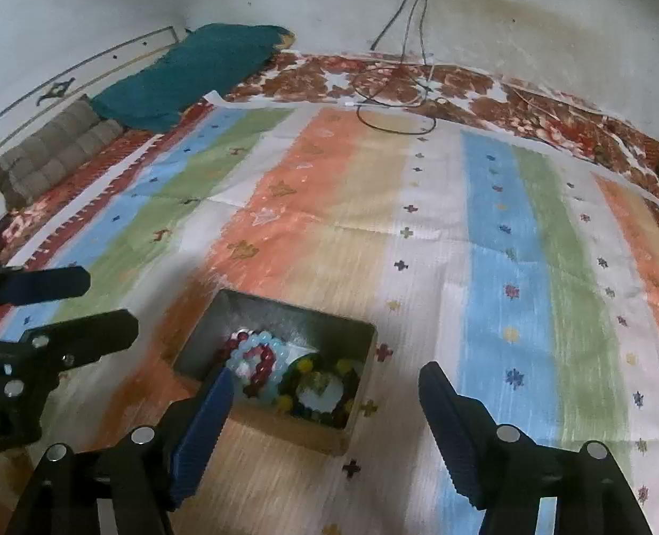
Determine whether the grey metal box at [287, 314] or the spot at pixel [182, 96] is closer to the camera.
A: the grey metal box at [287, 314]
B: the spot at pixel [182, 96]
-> A
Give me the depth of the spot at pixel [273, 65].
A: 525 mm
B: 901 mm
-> B
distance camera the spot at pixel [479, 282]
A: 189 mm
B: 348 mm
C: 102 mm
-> B
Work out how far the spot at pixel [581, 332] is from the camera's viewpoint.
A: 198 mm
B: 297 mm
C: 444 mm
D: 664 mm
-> B
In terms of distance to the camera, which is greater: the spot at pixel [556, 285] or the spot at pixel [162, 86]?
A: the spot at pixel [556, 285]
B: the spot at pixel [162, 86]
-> B
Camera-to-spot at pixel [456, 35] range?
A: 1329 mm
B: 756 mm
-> B
